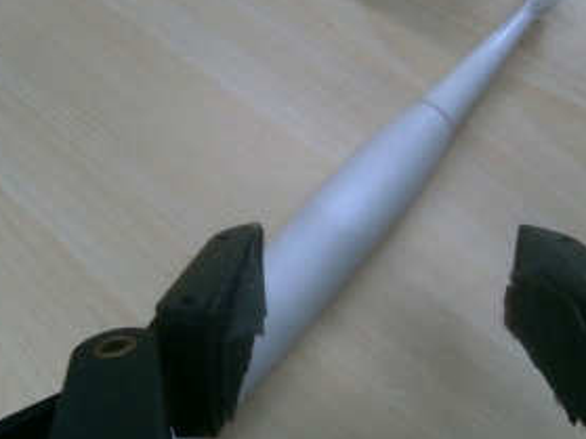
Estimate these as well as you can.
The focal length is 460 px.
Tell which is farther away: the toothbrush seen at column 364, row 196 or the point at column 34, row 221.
the point at column 34, row 221

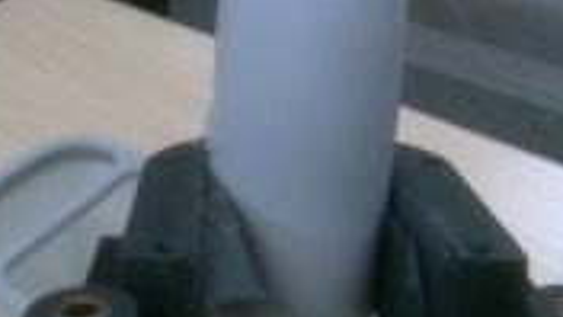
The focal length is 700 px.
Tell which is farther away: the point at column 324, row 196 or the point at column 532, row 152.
the point at column 532, row 152

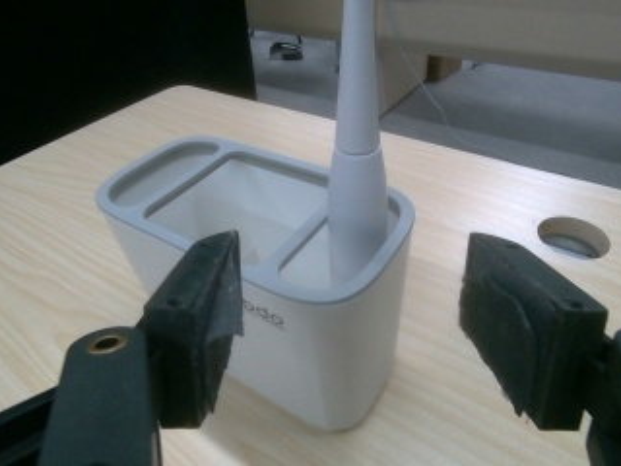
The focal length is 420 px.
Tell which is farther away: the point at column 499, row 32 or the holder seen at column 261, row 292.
the point at column 499, row 32

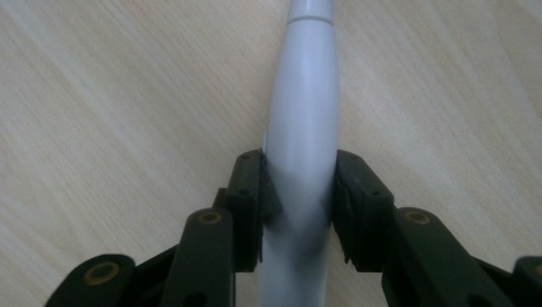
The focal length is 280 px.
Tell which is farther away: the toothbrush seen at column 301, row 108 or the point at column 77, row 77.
the point at column 77, row 77

